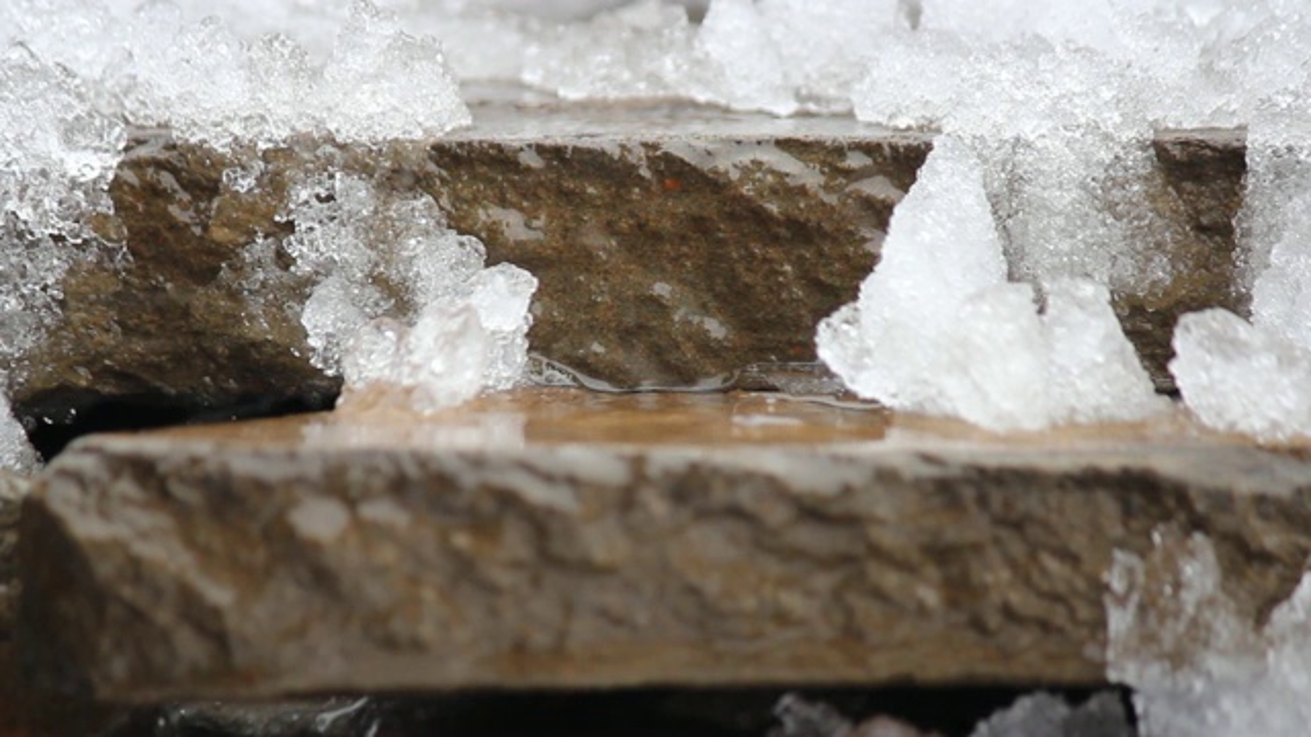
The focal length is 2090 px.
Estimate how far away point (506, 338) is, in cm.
80.6
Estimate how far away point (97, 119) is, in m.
0.836
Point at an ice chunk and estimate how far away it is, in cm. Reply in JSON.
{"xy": [976, 320], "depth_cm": 72.6}
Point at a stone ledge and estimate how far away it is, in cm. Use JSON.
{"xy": [615, 545], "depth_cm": 66.0}
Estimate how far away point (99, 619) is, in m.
0.662
